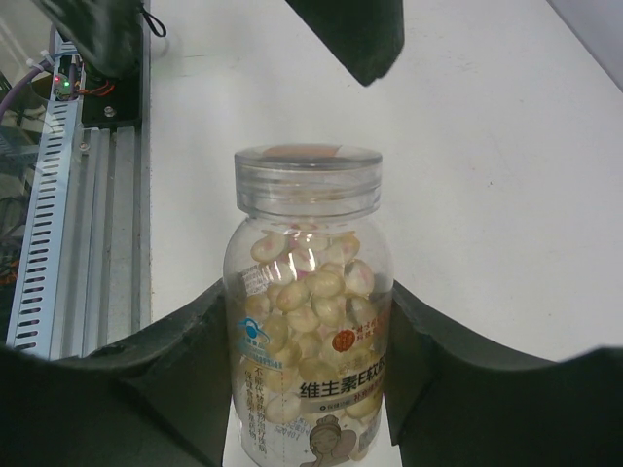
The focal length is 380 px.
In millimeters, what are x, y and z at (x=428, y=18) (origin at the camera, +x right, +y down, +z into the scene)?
(194, -365, 630)

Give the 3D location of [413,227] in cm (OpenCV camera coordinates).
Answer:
(11.4, -1.0, 43.2)

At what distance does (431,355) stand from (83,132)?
1.684 ft

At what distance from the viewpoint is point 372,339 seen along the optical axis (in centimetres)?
10.1

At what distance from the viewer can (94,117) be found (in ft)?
1.526

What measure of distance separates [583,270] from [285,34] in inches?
20.29

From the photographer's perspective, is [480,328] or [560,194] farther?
[560,194]

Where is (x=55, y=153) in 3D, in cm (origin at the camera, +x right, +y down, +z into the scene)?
(-30.5, -9.8, 44.5)

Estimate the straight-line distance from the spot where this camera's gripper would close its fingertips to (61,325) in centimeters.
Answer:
31.7

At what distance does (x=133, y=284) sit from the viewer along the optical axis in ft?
1.232

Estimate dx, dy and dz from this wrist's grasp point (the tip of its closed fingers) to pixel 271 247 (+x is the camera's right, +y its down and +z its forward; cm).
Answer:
(-0.8, -1.5, -6.1)

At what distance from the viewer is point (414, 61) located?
1.875ft

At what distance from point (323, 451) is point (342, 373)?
0.031m

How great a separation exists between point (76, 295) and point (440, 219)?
0.394 meters

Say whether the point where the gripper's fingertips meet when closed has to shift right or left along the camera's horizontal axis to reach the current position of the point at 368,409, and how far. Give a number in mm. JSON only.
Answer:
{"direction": "right", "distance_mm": 18}

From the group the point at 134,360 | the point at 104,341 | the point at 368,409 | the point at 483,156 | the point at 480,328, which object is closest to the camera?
the point at 134,360

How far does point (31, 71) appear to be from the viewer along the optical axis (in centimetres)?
49.9

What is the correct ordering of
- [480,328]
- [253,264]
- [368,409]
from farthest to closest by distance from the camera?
[480,328] > [368,409] > [253,264]

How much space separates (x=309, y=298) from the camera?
90 mm

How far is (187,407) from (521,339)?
0.388m

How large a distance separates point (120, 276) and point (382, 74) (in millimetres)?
353

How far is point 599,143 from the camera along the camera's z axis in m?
0.523

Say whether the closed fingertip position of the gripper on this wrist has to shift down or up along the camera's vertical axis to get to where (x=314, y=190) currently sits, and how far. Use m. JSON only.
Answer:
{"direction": "up", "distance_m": 0.028}

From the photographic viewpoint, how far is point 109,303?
365mm

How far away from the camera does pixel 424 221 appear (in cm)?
43.7

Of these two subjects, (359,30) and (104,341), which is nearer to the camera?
(359,30)

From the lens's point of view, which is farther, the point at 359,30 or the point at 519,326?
the point at 519,326
